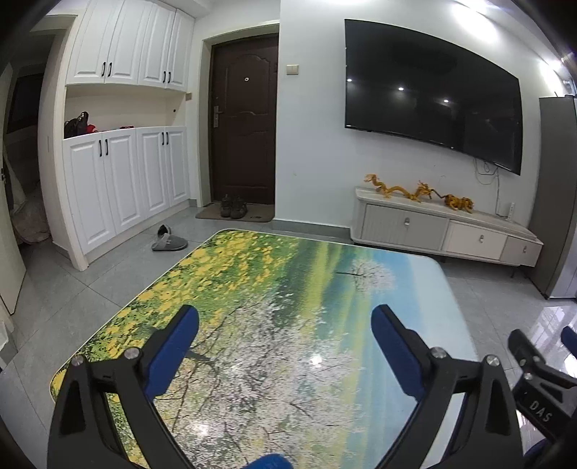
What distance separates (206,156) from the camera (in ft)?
7.449

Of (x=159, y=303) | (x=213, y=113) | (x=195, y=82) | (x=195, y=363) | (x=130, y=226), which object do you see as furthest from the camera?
(x=213, y=113)

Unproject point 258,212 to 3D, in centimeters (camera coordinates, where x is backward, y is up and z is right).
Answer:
(-220.3, 31.3, -27.7)

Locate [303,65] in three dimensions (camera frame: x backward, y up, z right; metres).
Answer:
(-1.212, 1.285, 0.129)

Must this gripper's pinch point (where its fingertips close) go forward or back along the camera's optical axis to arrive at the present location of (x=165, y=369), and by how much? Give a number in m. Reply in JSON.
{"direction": "back", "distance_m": 0.063}

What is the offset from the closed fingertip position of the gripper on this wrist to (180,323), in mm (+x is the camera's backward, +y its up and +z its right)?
(42, -2, -48)

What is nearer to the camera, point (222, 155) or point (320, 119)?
point (320, 119)

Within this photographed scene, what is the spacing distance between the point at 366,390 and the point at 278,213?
1.630 m

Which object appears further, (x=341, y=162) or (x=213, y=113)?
(x=213, y=113)

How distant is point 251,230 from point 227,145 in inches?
44.95

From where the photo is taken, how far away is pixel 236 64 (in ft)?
5.959

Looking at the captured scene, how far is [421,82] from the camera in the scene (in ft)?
3.220

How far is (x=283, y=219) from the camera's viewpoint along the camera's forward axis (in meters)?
1.787

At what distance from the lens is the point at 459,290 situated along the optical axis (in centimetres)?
106.6

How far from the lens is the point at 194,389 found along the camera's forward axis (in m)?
0.202

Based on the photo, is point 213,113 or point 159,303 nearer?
point 159,303

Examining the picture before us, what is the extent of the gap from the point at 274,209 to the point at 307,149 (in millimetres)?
885

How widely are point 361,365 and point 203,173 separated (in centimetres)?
249.1

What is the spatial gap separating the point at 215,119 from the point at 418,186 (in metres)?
2.167

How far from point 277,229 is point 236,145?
1144mm

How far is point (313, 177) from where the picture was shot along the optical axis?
5.136 ft

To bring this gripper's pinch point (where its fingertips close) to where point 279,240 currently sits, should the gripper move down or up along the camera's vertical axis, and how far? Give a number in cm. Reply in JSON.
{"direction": "up", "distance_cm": 4.3}

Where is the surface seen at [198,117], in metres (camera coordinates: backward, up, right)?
(-1.968, 1.351, -0.930)

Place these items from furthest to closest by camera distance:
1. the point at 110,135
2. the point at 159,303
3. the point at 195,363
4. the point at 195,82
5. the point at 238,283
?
the point at 195,82 > the point at 110,135 > the point at 238,283 > the point at 159,303 > the point at 195,363

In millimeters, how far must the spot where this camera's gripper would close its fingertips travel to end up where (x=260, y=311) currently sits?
220

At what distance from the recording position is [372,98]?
114.3 centimetres

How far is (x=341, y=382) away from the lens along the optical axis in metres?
0.220
